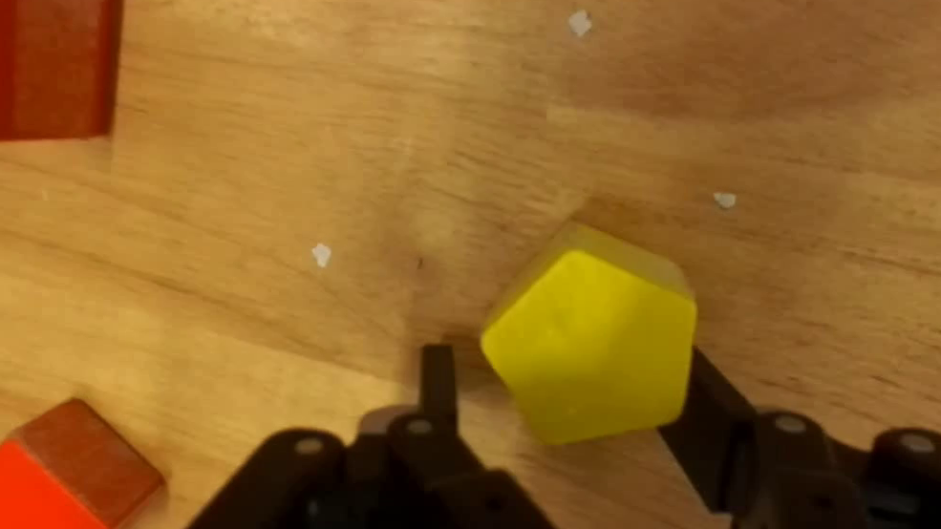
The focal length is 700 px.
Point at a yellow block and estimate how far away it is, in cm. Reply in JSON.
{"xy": [589, 350], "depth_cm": 14.1}
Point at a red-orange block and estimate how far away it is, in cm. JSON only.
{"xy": [57, 503], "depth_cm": 17.7}
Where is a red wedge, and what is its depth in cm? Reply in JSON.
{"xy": [9, 63], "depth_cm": 14.2}
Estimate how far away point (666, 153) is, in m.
0.158
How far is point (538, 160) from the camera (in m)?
0.163
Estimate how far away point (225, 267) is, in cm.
18.2
